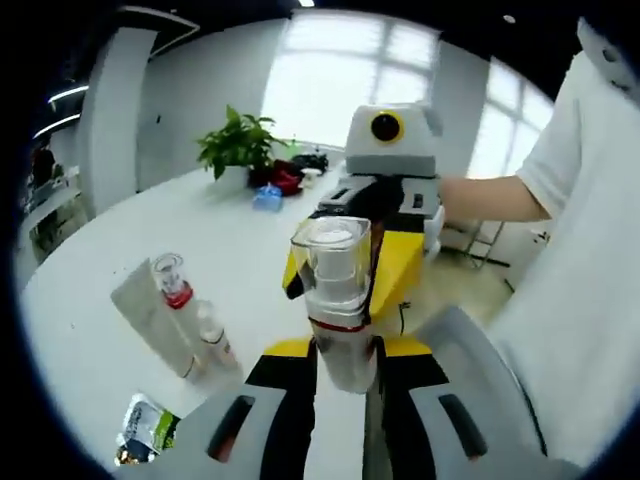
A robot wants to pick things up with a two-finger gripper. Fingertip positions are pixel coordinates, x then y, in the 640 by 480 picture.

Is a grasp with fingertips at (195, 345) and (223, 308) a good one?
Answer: Yes

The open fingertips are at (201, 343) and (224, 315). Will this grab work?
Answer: Yes

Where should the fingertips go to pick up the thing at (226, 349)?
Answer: [[197, 346], [224, 309]]

